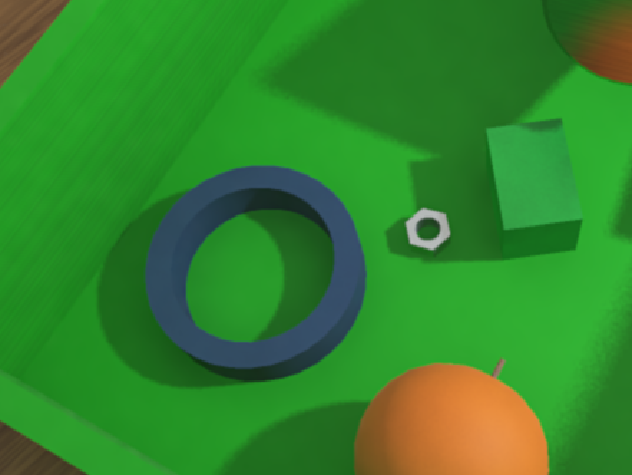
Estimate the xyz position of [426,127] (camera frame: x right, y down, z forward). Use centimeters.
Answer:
(5.6, -5.6, 47.2)

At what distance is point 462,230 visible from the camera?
44.7cm

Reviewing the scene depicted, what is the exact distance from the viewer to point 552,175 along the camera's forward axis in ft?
1.348

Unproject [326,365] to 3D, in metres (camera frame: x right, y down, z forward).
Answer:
(0.005, 0.059, 0.431)

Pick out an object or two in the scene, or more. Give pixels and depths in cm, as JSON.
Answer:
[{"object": "block", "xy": [532, 188], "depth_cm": 41.0}, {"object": "nut", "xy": [424, 221], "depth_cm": 44.6}]

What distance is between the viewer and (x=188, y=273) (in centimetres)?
46.1

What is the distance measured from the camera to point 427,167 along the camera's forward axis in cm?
46.3

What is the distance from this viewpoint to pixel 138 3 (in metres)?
0.404

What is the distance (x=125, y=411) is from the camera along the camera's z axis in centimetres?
43.8

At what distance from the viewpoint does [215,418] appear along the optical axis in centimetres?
43.0

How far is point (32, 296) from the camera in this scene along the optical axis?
431mm

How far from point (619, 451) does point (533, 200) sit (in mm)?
116
